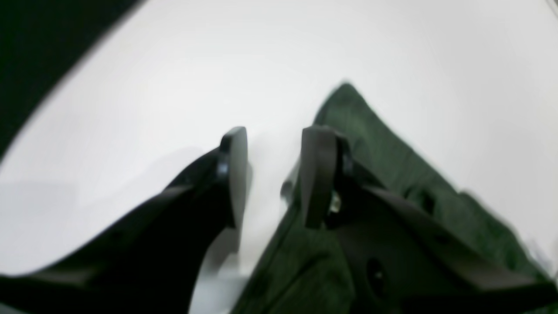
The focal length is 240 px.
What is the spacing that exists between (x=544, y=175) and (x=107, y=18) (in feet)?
1.385

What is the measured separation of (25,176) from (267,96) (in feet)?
0.459

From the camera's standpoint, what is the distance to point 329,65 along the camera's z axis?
188 millimetres

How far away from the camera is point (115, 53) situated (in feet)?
0.464

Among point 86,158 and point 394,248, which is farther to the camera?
point 86,158

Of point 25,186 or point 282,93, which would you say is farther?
point 282,93

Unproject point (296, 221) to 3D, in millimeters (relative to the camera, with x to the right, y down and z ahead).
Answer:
(9, 41, 157)

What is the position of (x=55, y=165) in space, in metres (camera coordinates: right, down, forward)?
(-0.120, 0.003, 0.123)

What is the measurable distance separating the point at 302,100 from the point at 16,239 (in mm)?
178

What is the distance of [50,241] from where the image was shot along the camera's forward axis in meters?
0.117

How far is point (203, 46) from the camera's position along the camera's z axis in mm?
159

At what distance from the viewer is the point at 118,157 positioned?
13.2 centimetres

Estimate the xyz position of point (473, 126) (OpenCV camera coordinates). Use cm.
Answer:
(18.5, -3.2, 22.9)

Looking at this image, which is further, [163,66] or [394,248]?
[163,66]

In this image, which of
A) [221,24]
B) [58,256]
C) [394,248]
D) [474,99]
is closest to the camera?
[394,248]

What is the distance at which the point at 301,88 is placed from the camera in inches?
6.94

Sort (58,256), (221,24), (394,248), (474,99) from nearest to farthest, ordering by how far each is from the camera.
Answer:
(394,248), (58,256), (221,24), (474,99)

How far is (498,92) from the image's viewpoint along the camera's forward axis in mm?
252

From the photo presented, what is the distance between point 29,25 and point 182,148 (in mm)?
108

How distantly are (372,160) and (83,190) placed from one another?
0.184 meters

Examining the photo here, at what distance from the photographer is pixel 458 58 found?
241 millimetres

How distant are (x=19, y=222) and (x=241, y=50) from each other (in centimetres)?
15.7

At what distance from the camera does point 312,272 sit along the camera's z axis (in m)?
0.154
